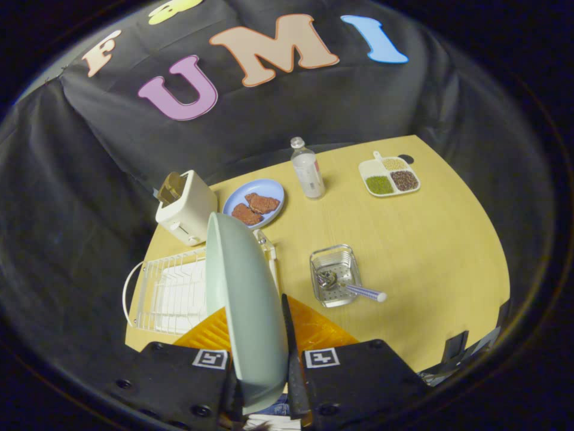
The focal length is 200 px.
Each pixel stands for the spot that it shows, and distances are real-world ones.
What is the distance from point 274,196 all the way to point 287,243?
7.56 inches

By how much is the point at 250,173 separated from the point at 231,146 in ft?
0.587

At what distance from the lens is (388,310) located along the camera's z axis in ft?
0.966

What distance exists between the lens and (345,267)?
37.6cm

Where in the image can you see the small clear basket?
(334, 275)

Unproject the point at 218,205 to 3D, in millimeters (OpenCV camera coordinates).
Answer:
(-250, -43, 687)

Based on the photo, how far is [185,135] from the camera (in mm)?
706

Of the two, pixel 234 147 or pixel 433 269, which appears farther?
pixel 234 147

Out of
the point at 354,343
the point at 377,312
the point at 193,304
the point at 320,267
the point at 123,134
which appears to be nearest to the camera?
the point at 354,343

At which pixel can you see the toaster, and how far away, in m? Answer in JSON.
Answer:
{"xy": [185, 206], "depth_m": 0.480}

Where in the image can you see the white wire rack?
(168,294)

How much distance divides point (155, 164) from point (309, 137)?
29.80 inches

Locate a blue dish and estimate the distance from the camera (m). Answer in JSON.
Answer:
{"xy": [268, 189], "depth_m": 0.628}

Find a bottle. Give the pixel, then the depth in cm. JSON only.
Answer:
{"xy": [307, 169], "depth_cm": 46.1}

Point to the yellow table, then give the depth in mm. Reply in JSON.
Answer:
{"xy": [420, 257], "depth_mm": 339}

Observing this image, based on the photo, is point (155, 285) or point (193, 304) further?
point (155, 285)

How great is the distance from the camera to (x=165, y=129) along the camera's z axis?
0.654m

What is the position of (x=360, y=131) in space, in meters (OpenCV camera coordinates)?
(0.301, -0.384, 0.678)

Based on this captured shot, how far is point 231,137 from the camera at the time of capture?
744 millimetres

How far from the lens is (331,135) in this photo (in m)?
0.723

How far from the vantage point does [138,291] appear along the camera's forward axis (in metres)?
0.524

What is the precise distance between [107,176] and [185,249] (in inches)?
25.40

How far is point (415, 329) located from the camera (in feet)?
0.798
